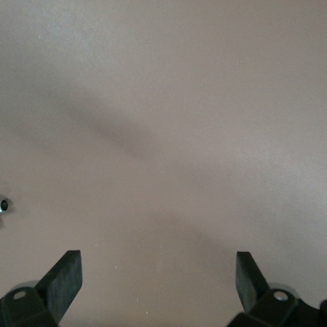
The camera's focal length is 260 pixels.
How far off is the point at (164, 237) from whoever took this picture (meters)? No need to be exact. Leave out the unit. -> 0.36
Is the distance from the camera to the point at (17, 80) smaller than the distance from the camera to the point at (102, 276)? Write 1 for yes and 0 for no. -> 1
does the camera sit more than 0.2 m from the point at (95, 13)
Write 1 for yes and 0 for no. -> 1
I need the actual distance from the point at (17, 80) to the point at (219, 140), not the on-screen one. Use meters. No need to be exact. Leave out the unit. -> 0.25
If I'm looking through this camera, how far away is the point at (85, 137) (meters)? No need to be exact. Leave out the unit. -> 0.33
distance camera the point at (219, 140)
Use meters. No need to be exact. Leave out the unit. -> 0.33
